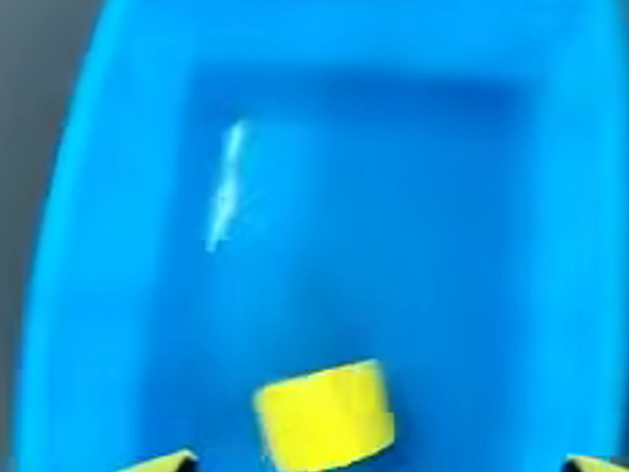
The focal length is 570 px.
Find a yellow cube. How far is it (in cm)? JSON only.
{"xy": [325, 422], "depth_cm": 16.0}
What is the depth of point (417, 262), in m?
0.22
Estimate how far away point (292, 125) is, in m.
0.23
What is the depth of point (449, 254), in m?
0.22
